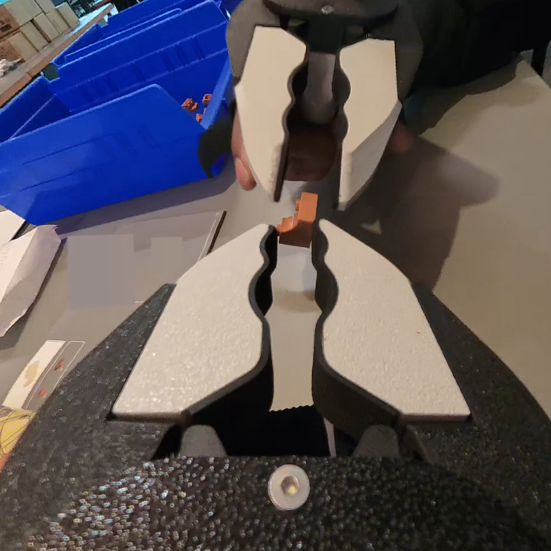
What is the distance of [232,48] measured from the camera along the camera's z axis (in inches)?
6.09

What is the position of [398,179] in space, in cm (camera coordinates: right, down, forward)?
(9.4, -7.4, 24.8)

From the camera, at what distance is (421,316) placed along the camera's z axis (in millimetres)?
82

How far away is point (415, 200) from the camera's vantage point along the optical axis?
0.754 feet

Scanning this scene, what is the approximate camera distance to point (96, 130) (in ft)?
0.999

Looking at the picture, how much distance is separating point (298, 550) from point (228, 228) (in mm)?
262

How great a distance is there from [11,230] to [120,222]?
7.52 inches

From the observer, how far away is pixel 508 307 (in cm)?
16.8

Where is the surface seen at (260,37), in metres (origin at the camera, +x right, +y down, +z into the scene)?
(-0.007, -0.115, 0.157)

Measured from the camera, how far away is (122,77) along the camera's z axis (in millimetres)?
464

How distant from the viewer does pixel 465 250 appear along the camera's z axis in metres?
0.195

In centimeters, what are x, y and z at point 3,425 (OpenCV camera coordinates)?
(-15.2, 8.3, 20.8)

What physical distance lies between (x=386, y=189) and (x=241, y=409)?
0.217 m

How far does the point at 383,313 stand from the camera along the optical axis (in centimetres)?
8.4

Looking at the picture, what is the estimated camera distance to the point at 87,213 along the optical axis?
407mm
